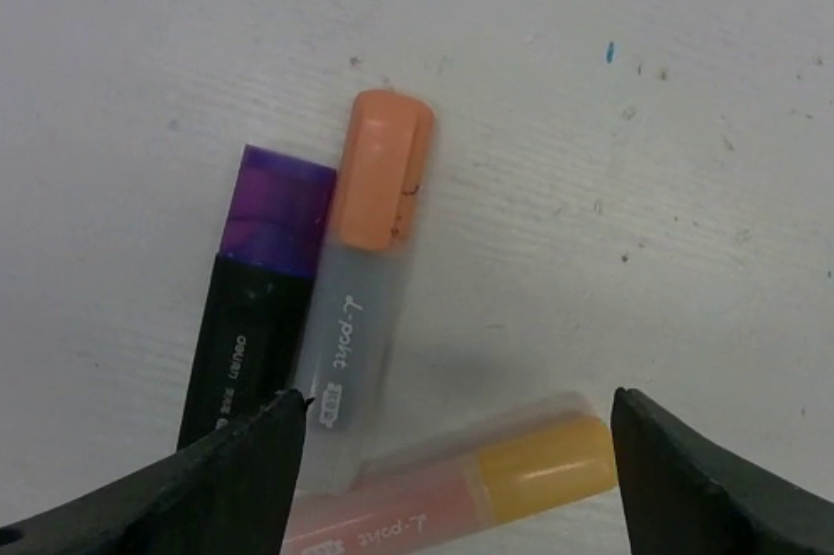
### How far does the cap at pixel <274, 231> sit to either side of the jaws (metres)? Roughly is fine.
0.06 m to the left.

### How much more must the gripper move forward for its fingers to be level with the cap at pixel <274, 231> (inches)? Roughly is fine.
2 in.

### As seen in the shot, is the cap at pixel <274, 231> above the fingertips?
Yes.

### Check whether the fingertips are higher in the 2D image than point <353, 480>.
Yes.

